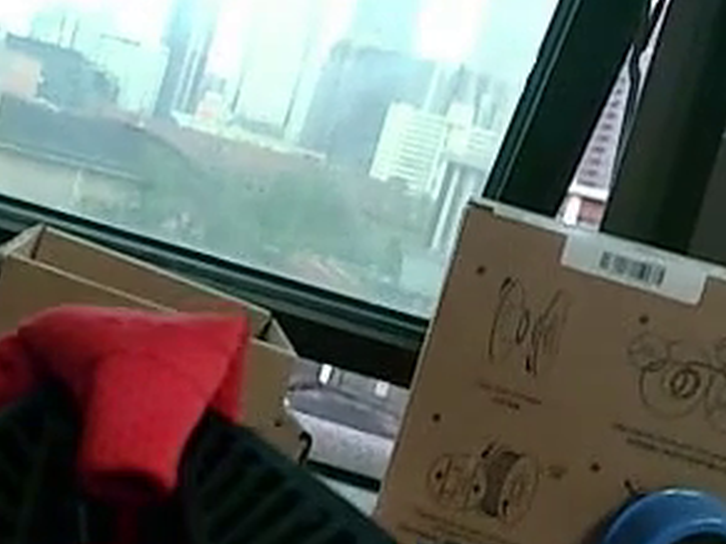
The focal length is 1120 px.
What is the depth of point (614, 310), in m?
0.557
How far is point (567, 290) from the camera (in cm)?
55.9
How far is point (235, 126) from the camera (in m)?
0.839
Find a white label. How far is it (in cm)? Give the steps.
Location: (662, 275)
Opposite edges: (565, 245), (703, 286)
Size in the image = √((703 - 565)² + (286 - 245)²) = 144 px
Physical size ≈ 6.9 cm
Depth = focal length × physical size / size in the image = 1120 × 6.9 / 144 = 53.7 cm
